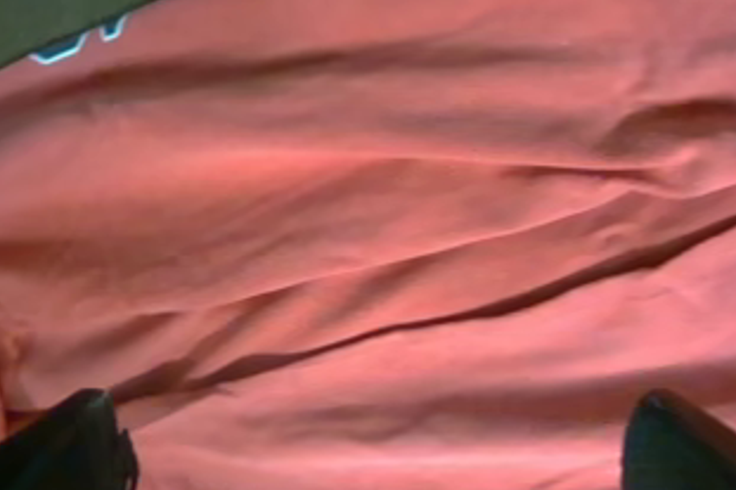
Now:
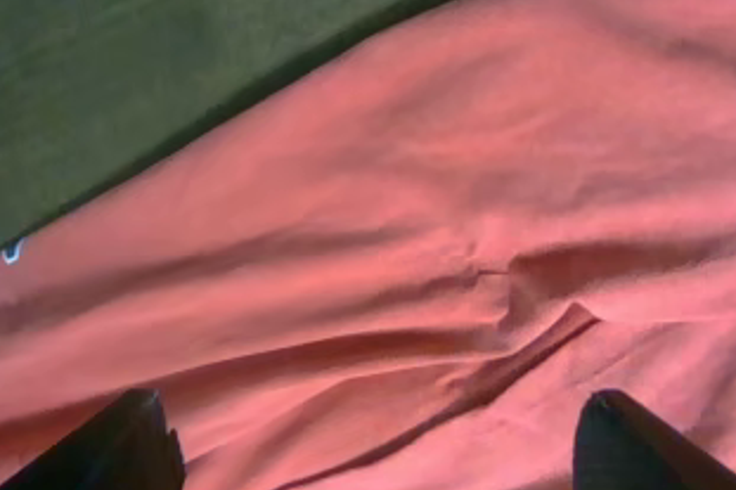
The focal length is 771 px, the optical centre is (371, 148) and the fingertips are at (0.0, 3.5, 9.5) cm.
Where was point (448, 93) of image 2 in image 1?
out of view
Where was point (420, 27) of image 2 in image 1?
out of view
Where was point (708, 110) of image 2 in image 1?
out of view
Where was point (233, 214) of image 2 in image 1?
[388, 6]
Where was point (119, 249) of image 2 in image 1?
[242, 34]
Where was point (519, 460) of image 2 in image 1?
[671, 337]
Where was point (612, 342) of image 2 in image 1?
out of view
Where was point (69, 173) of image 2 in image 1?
out of view
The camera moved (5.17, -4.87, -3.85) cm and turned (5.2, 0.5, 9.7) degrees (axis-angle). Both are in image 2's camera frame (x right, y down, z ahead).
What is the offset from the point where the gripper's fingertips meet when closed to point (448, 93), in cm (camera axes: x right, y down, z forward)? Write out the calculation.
Match in image 1: out of view, so can't triangulate
Depth: about 27.3 cm
Right of the camera = (x - centre x) * depth / focal length = (448 - 371) * 27.3 / 771 = 2.7 cm
Down from the camera = (y - centre y) * depth / focal length = (93 - 148) * 27.3 / 771 = -1.9 cm
Offset = (right, down, depth) - fingertips = (2.7, -1.9, 27.3) - (0.0, 3.5, 9.5) = (2.7, -5.4, 17.8) cm
Between the fingers? no
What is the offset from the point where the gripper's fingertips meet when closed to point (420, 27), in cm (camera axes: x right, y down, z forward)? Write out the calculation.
Match in image 1: out of view, so can't triangulate
Depth: about 26.8 cm
Right of the camera = (x - centre x) * depth / focal length = (420 - 371) * 26.8 / 771 = 1.7 cm
Down from the camera = (y - centre y) * depth / focal length = (27 - 148) * 26.8 / 771 = -4.2 cm
Offset = (right, down, depth) - fingertips = (1.7, -4.2, 26.8) - (0.0, 3.5, 9.5) = (1.7, -7.7, 17.3) cm
Between the fingers? no
